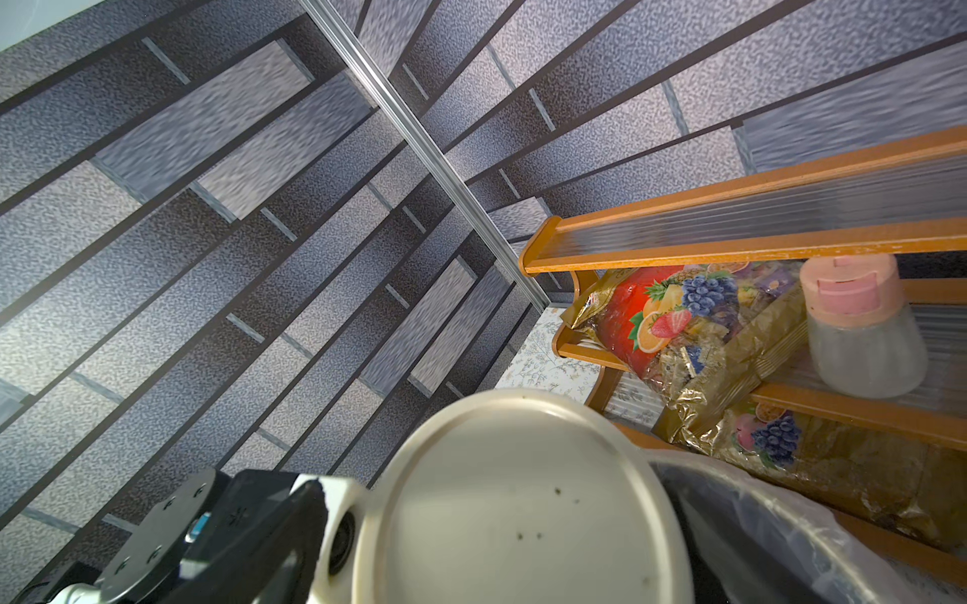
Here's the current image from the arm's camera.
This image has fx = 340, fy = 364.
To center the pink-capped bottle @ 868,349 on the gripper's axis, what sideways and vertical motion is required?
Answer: right by 11.1 in; down by 2.0 in
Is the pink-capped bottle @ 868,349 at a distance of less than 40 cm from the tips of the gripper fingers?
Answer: yes
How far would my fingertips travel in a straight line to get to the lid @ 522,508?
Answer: approximately 0.5 in
